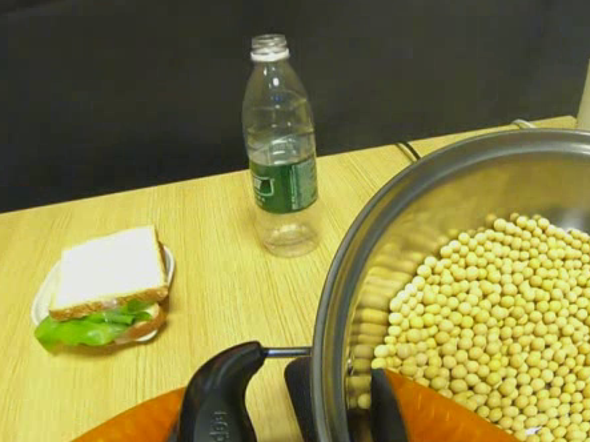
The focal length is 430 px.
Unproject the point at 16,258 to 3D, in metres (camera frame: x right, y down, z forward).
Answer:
(-0.302, 0.055, 0.388)

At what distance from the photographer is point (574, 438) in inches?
5.12

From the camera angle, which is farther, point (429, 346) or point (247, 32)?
point (247, 32)

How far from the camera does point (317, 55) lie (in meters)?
0.488

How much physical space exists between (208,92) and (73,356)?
0.383 metres

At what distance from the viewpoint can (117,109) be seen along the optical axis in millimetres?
504

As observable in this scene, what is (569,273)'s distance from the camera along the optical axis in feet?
0.649

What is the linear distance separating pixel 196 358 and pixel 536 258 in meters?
0.242

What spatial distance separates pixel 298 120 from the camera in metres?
0.318

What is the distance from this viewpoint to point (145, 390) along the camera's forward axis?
10.73 inches

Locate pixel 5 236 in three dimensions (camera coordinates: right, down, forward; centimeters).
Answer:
(-34.5, 3.0, 42.1)

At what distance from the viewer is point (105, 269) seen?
0.325m

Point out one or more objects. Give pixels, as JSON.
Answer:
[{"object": "plate", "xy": [171, 269]}]

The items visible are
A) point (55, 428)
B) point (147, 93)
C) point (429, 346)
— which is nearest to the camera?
point (429, 346)

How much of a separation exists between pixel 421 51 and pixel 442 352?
47.7 cm

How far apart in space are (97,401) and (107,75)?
16.85 inches

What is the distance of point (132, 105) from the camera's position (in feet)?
1.654

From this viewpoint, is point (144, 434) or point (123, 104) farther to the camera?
point (123, 104)
